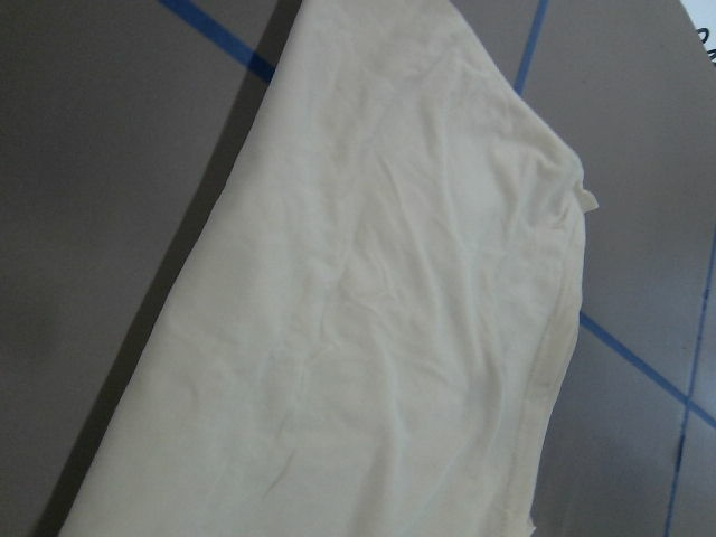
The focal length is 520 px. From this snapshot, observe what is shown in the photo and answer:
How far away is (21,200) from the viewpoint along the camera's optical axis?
192mm

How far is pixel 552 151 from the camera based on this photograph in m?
0.39

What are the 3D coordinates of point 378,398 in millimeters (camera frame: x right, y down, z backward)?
(11, 71, -289)

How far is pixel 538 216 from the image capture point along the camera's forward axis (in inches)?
15.41

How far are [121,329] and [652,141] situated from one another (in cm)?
51.2

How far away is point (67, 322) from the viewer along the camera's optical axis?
20.1cm

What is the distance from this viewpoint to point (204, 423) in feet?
0.74

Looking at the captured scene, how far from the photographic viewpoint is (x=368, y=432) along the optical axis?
28.4 cm

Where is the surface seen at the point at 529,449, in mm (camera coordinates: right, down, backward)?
(123, 128, -374)

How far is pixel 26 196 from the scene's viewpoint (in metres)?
0.19

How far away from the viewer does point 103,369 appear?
0.685 ft

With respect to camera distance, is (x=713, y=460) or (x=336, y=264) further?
(x=713, y=460)

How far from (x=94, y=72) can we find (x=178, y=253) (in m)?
0.08

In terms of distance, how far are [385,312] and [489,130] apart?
15.1cm

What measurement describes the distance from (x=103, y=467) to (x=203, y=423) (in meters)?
0.04

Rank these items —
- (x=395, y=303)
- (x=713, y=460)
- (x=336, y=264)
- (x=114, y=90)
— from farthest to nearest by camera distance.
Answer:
(x=713, y=460) → (x=395, y=303) → (x=336, y=264) → (x=114, y=90)

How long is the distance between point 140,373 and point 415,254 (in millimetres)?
160

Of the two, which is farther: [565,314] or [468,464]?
[565,314]

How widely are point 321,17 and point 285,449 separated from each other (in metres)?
0.22

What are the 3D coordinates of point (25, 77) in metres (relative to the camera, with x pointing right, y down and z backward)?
(-0.124, -0.072, -0.193)

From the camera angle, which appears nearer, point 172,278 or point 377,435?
point 172,278

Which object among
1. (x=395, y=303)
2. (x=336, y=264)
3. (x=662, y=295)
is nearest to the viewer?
(x=336, y=264)

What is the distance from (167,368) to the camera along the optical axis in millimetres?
215
